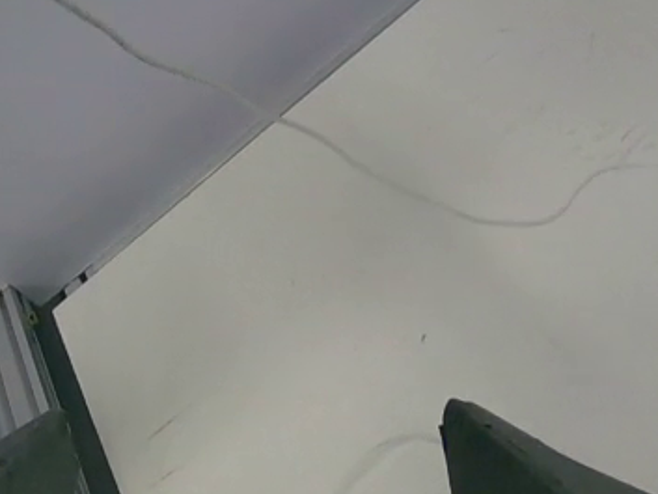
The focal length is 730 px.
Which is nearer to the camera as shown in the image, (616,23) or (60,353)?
(616,23)

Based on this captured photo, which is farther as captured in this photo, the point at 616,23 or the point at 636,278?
the point at 616,23

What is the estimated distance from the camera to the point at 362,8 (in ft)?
2.60

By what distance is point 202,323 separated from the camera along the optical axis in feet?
2.05

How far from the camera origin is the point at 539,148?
57.6 centimetres

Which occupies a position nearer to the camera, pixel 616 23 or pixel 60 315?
pixel 616 23

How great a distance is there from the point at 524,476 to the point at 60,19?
632mm

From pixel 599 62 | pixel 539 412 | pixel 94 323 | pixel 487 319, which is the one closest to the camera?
pixel 539 412

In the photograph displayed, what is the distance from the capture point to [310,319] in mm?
578

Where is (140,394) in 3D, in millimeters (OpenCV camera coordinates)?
(-163, 127, 612)

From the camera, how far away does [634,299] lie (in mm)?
481

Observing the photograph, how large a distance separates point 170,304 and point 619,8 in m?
0.44

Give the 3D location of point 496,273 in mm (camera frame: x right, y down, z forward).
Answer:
(119, 20, 533)

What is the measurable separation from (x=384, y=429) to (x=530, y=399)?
0.326ft

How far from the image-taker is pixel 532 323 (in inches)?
19.70

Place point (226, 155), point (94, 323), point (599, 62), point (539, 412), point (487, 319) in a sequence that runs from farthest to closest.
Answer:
point (226, 155) → point (94, 323) → point (599, 62) → point (487, 319) → point (539, 412)

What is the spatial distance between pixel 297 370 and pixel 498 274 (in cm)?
16.5

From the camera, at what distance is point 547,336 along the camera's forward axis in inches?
19.34

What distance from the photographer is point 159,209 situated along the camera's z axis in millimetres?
759

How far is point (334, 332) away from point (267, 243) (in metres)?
0.12

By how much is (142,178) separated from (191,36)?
0.516 ft

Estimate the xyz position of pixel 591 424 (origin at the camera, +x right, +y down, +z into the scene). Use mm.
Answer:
(161, 109, 450)

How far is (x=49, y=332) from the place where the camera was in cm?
70.6
